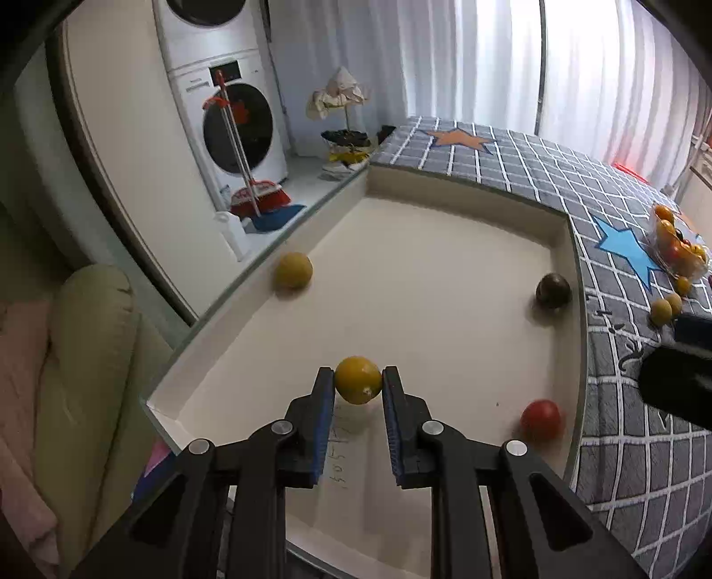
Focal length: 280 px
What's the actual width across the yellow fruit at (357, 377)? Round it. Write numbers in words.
two centimetres
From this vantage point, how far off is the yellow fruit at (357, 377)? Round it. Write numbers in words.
eleven centimetres
